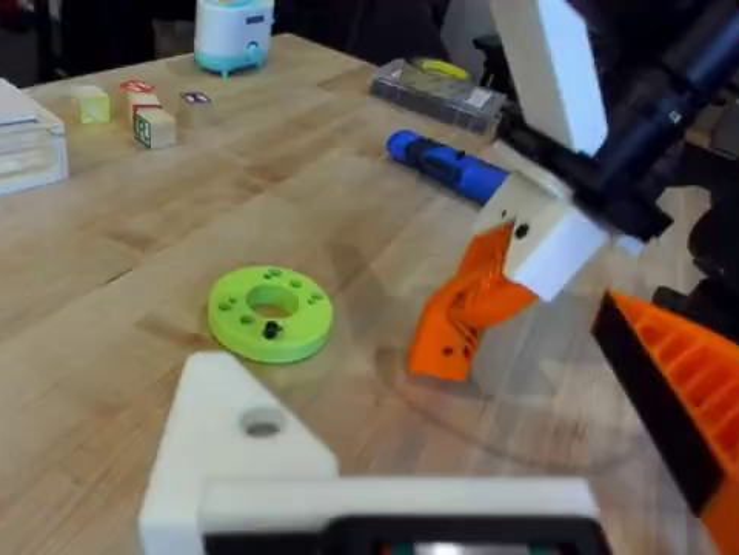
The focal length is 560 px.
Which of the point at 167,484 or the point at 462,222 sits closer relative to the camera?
the point at 167,484

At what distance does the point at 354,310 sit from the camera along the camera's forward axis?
0.441 meters

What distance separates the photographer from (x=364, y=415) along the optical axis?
35.8 centimetres

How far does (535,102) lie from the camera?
312mm

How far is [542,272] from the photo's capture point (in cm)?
31.6

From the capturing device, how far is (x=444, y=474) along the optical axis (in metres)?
0.339

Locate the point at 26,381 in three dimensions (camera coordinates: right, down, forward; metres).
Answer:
(-0.199, 0.060, 0.314)

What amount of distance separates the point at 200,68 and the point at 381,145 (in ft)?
0.961

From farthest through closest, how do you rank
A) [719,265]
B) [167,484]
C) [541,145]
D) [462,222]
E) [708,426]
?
[462,222]
[719,265]
[541,145]
[708,426]
[167,484]

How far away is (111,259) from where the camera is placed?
0.418 metres

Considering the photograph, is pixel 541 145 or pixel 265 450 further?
pixel 541 145

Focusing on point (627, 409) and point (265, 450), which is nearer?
point (265, 450)

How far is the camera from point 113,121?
60.1cm

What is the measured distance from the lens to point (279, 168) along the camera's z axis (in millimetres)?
604

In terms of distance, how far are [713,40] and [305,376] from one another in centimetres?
29.5

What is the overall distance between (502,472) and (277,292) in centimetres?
19.8

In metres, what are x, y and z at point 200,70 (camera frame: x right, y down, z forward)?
(-0.239, -0.293, 0.784)

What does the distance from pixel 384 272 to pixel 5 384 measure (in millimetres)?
296

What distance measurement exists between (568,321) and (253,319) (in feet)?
0.923

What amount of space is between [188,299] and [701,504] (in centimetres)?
33.8

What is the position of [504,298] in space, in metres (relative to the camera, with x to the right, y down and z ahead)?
(0.079, 0.012, 0.333)

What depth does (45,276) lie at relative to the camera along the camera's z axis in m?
0.386

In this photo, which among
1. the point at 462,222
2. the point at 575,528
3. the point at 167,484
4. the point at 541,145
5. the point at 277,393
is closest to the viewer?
the point at 575,528
